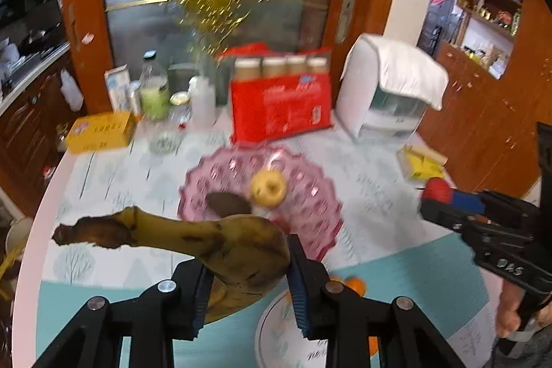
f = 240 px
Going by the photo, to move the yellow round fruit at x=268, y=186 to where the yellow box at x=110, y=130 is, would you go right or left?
Left.
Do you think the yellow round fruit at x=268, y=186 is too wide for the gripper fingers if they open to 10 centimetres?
No.
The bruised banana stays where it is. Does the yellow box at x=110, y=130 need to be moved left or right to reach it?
Right.
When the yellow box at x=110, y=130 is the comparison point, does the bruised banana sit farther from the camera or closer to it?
Closer.
